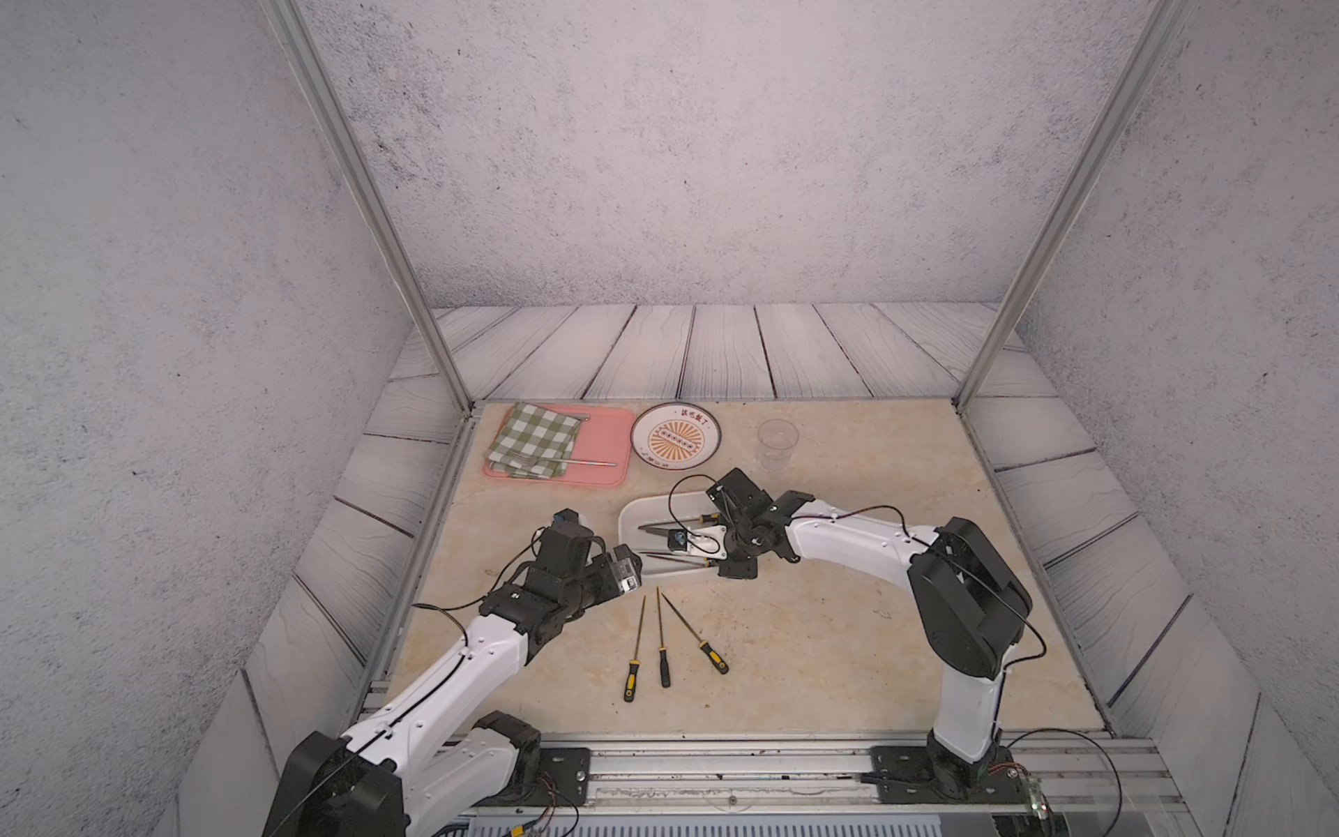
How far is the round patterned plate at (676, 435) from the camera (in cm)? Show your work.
Opposite edges: (631, 435), (722, 435)
True size: about 20.1 cm
Size in the image = 722 - 631 = 91 px
Focal length: about 530 px
Depth = focal length * true size / size in the image = 530 * 20.1 / 91 = 117.1 cm
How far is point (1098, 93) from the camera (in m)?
0.801
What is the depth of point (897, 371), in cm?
121.7
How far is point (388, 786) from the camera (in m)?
0.401
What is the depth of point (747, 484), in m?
0.746
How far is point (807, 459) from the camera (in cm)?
113.2
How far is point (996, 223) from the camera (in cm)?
95.2
